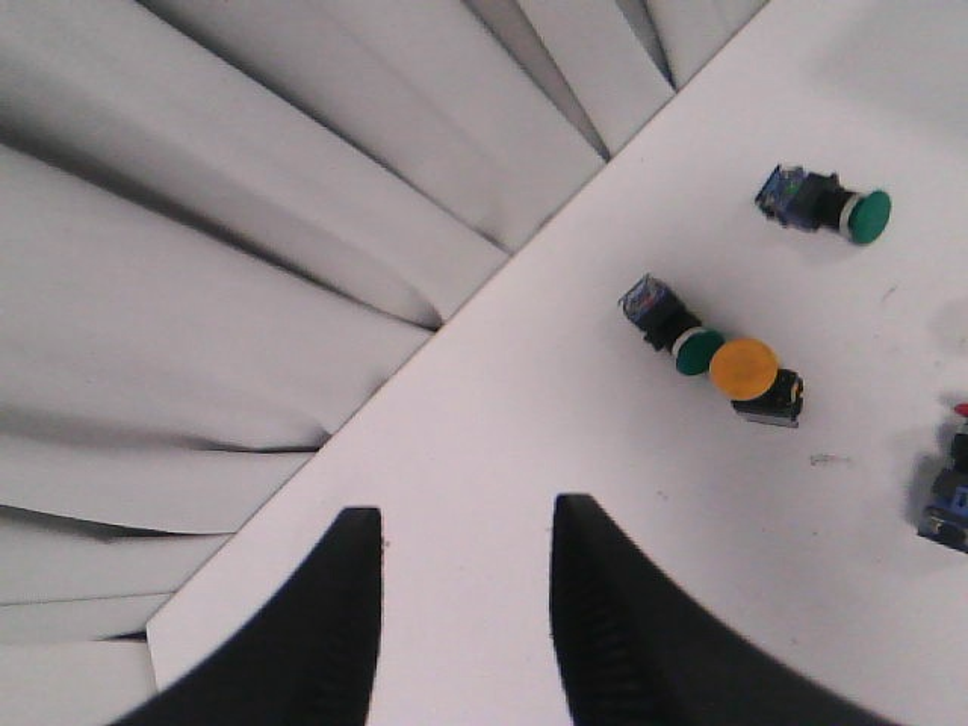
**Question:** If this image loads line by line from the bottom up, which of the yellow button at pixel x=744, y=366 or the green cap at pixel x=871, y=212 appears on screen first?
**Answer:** the yellow button

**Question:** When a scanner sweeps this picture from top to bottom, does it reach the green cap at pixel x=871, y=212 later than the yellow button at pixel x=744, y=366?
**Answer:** no

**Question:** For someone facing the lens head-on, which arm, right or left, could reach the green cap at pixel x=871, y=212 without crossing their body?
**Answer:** left

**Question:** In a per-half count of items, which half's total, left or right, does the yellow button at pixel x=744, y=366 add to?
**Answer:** right

